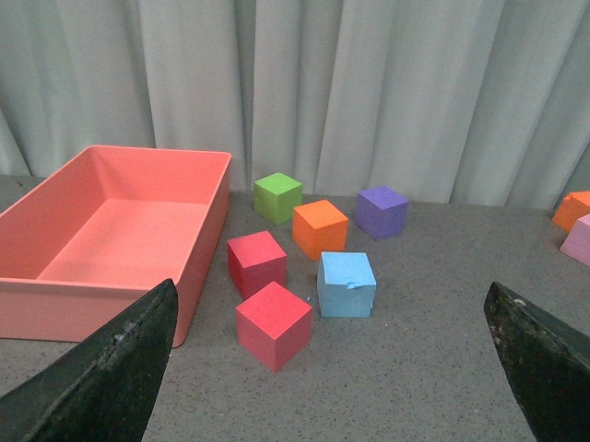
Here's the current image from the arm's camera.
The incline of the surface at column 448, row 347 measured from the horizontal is 0 degrees.
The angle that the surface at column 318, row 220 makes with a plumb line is 88 degrees.
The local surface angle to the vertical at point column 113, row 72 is 3 degrees.
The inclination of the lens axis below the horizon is 32 degrees.
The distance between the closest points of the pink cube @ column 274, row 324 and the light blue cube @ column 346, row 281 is 44 millimetres.
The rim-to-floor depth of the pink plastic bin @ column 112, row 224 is 100 millimetres.
